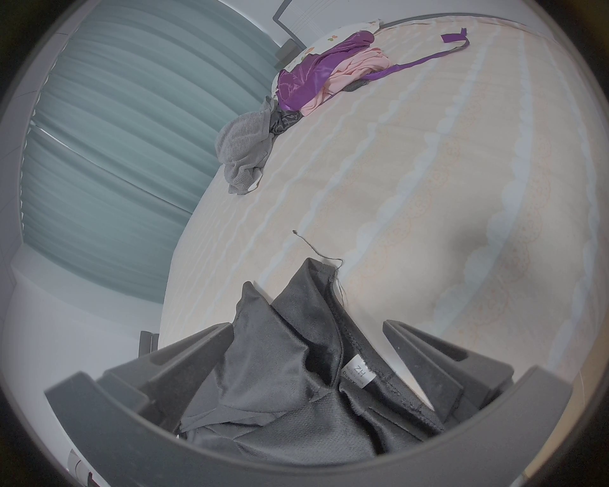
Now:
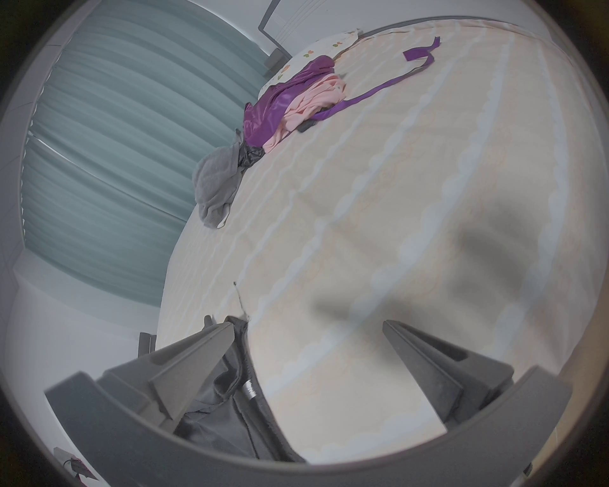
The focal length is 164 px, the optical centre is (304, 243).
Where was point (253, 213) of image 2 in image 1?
[309, 158]
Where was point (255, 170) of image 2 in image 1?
[294, 130]
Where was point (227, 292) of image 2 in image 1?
[282, 246]
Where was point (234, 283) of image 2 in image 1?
[294, 232]
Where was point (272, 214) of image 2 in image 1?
[345, 149]
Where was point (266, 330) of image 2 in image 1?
[384, 265]
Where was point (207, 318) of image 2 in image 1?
[248, 285]
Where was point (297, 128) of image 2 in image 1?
[344, 89]
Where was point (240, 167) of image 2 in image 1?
[271, 133]
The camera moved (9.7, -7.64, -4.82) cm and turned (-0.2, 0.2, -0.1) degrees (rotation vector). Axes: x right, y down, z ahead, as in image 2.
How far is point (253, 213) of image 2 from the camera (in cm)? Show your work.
In image 1: (309, 158)
Lens distortion: too large to triangulate
Depth ≈ 28.2 cm
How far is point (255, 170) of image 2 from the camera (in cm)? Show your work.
In image 1: (294, 130)
Lens distortion: too large to triangulate
Depth ≈ 37.6 cm
